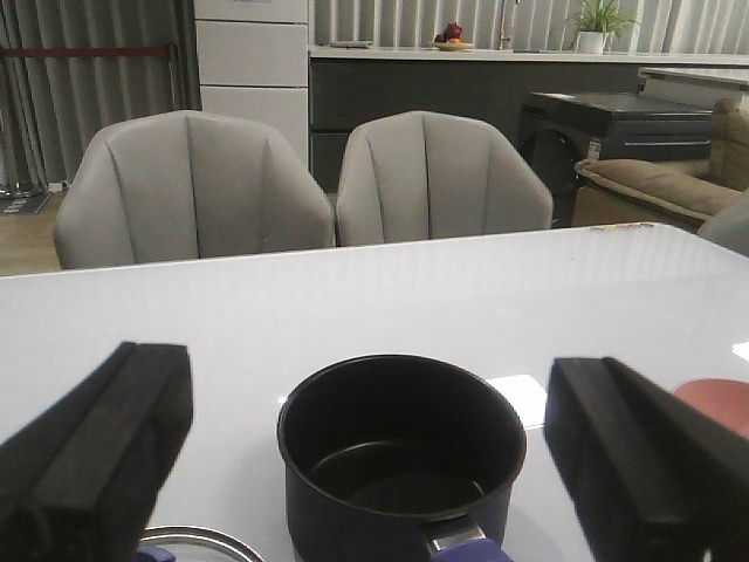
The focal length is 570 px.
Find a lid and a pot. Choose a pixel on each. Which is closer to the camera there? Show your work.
Lid: pixel (200, 543), depth ≈ 40.1 cm
Pot: pixel (402, 456), depth ≈ 48.5 cm
Compare the depths: 40.1 < 48.5
Closer: lid
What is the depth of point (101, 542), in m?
0.072
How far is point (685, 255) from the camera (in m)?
0.963
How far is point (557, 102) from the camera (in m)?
2.267
